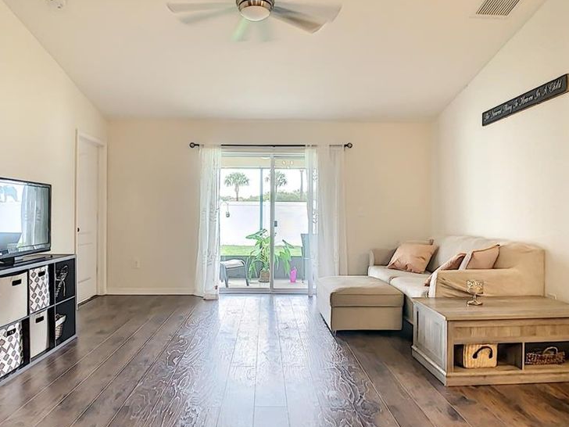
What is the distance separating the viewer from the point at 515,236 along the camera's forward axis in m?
3.97

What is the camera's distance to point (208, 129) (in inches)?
237

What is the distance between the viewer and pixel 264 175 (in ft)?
20.1

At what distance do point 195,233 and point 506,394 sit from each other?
4.26 meters

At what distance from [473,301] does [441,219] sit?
8.89 ft

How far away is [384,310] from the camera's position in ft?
13.1

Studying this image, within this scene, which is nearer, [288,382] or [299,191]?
[288,382]

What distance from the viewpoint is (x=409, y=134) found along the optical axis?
613 cm

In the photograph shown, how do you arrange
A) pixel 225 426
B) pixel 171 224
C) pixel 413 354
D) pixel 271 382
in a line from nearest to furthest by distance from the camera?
pixel 225 426
pixel 271 382
pixel 413 354
pixel 171 224

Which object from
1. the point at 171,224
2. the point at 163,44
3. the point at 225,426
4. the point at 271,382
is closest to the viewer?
the point at 225,426

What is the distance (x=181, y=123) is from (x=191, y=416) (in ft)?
14.5

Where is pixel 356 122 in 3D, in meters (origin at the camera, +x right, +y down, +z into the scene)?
(0.97, -1.23, 6.07)

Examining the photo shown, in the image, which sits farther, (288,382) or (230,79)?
(230,79)

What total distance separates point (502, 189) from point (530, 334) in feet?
5.82

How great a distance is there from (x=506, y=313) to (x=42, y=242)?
3493 millimetres

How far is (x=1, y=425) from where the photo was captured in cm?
224

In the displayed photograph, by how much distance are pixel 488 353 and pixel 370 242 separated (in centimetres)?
319

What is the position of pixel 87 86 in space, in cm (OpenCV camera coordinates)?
(-219, -141, 505)

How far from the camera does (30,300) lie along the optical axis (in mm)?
3150

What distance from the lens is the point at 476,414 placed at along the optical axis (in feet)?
7.77

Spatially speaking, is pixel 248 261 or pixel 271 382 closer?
pixel 271 382

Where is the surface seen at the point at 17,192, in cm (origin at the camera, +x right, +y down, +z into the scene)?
(-191, -14, 321)

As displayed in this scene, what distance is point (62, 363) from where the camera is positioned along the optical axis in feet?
10.5
